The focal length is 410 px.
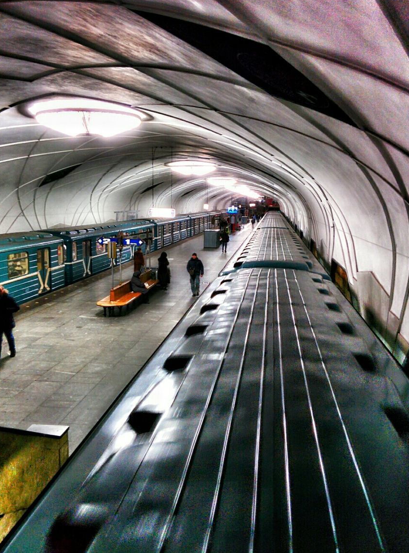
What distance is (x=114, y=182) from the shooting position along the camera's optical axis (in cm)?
2934

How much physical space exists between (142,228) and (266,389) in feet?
70.3

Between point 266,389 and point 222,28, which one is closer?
point 266,389

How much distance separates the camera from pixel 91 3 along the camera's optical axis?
4.39 m

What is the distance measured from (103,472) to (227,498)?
2.14 feet

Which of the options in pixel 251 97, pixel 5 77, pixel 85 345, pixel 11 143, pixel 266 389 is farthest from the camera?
pixel 11 143

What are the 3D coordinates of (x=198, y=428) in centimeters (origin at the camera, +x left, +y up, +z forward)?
(3, -84, 231)

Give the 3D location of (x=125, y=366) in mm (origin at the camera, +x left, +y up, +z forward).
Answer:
(1589, -1816, 8375)

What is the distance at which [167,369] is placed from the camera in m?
3.48

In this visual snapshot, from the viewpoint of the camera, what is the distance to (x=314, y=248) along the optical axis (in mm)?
20344

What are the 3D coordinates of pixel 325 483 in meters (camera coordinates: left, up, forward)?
(-0.53, -0.90, 1.81)

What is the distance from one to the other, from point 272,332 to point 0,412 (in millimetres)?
4812

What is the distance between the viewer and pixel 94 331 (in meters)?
10.7

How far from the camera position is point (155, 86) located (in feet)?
24.9

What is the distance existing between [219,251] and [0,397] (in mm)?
22122

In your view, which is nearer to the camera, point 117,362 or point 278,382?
point 278,382

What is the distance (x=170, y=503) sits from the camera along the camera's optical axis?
1721mm

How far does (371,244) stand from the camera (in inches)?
304

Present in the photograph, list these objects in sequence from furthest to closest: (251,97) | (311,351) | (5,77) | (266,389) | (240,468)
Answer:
(5,77) → (251,97) → (311,351) → (266,389) → (240,468)

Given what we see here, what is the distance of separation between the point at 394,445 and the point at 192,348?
6.61ft

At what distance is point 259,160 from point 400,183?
10768 mm

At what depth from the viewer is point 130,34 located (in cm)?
510

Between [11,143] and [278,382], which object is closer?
[278,382]
